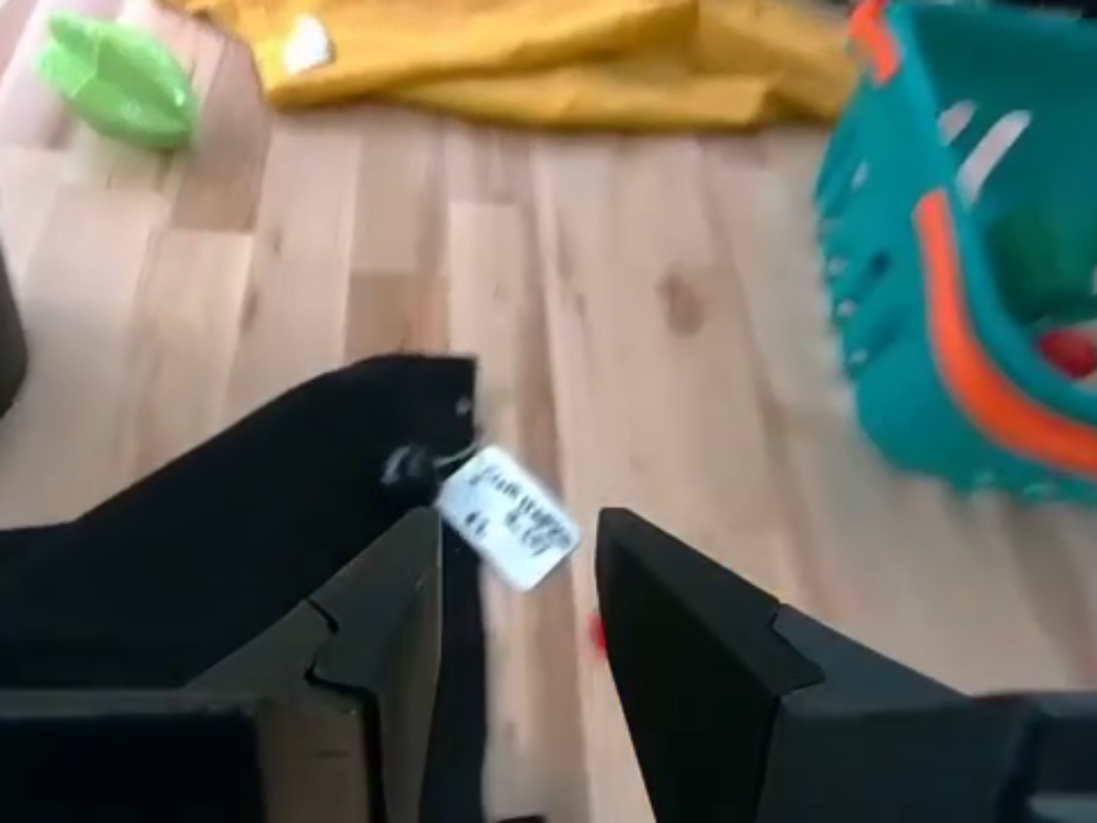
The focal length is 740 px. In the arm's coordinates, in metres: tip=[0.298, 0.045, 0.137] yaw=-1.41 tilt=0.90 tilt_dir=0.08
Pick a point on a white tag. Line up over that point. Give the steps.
White tag: pixel (497, 506)
Where the gripper would land: (452, 720)
Offset right in the image ≈ 0.016 m
Offset up in the image ≈ 0.076 m
Image right, in the arm's axes = (cos(yaw), sin(yaw)) = (cos(-1.41), sin(-1.41)) = (0.160, -0.987)
Image up, in the arm's axes = (-sin(yaw), cos(yaw)) = (0.987, 0.160)
Move = offset right × image right + offset up × image up = 0.016 × (0.160, -0.987) + 0.076 × (0.987, 0.160) = (0.078, -0.004) m
Target = tip + move = (0.298, 0.045) + (0.078, -0.004) = (0.376, 0.041) m
Length of the move = √(0.078² + (-0.004)²) = 0.078 m
Already lined up (within 0.02 m)? 0.078 ≥ 0.02, so no
